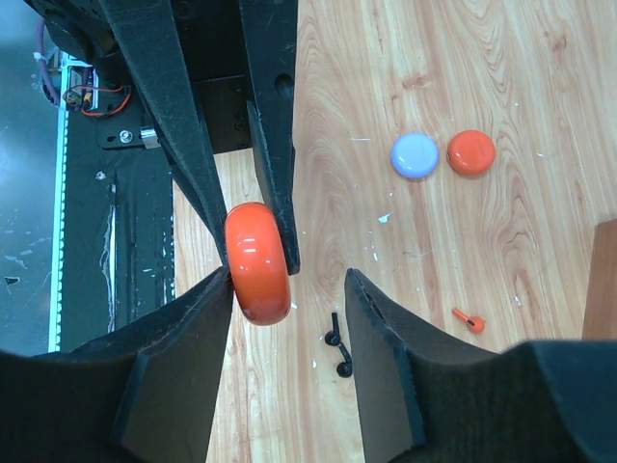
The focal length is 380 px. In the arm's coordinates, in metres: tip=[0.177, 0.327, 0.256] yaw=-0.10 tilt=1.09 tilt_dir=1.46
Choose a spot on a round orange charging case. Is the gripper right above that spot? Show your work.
Round orange charging case: pixel (255, 255)
Where the gripper would land: (289, 278)
Offset right in the picture ≈ -0.012 m
Offset up in the picture ≈ 0.007 m
Picture right, in the arm's axes = (cos(yaw), sin(yaw)) = (cos(-0.10), sin(-0.10)) = (0.995, -0.100)
Picture up, in the arm's axes = (-sin(yaw), cos(yaw)) = (0.100, 0.995)
Move = offset right * picture right + offset up * picture up = -0.012 * (0.995, -0.100) + 0.007 * (0.100, 0.995) = (-0.011, 0.008) m
Goal = tip + move = (0.177, 0.327) + (-0.011, 0.008) = (0.166, 0.335) m
Length of the move = sqrt((-0.011)^2 + 0.008^2) = 0.014 m
Lined up (within 0.02 m)? 0.014 < 0.02, so yes
